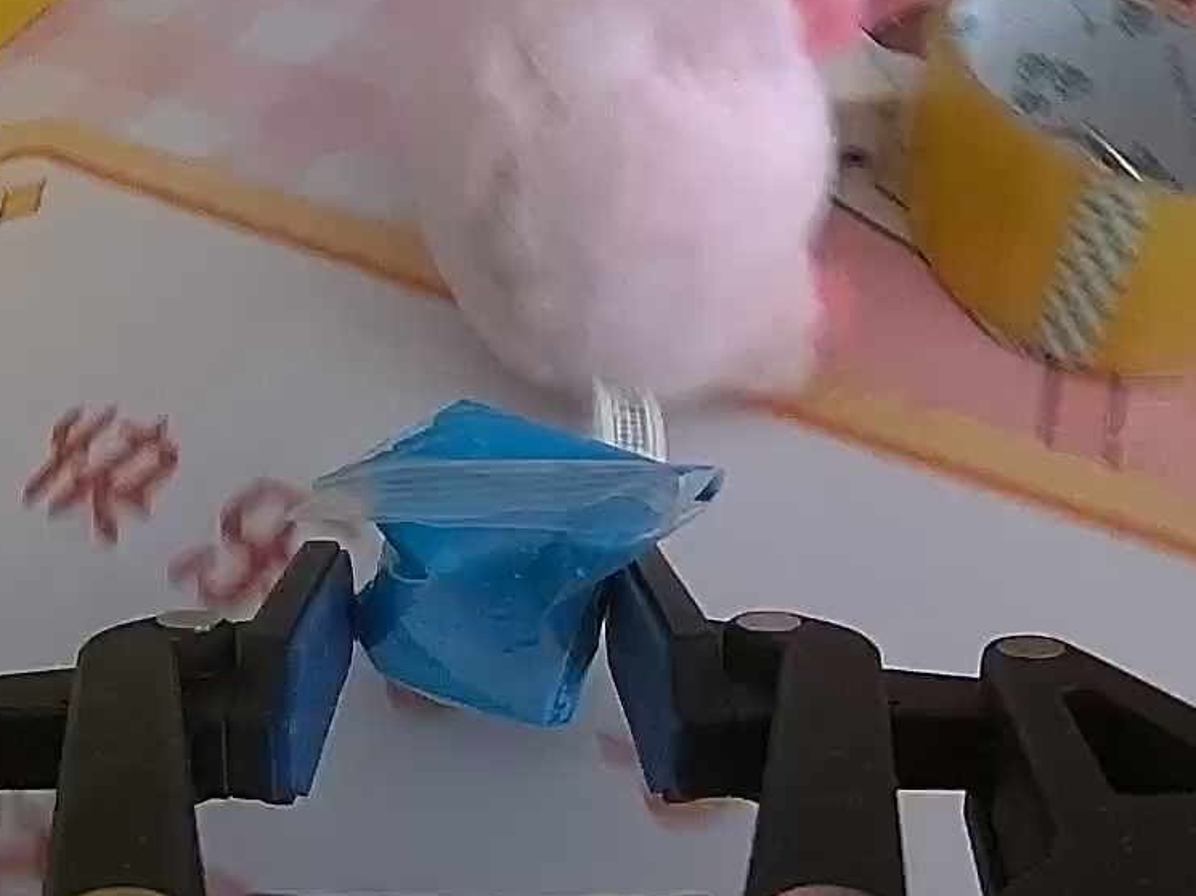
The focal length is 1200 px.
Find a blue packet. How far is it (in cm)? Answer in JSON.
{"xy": [501, 519], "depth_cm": 11.8}
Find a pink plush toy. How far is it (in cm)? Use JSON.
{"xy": [626, 135], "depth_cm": 16.7}
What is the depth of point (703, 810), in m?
0.16
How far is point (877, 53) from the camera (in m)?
0.29
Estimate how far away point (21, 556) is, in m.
0.19
